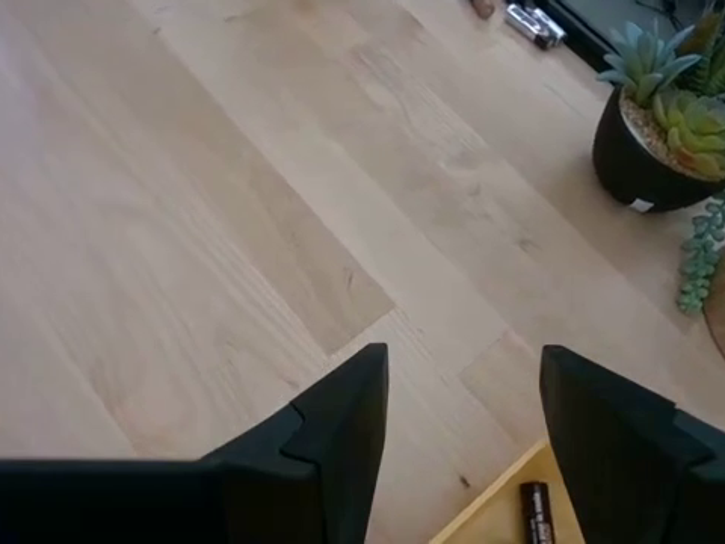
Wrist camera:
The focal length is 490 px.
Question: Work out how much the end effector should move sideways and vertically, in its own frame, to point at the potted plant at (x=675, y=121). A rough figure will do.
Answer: It's 14cm to the right and 4cm up in the gripper's frame.

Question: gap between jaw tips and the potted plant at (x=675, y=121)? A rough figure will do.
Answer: 26cm, roughly.

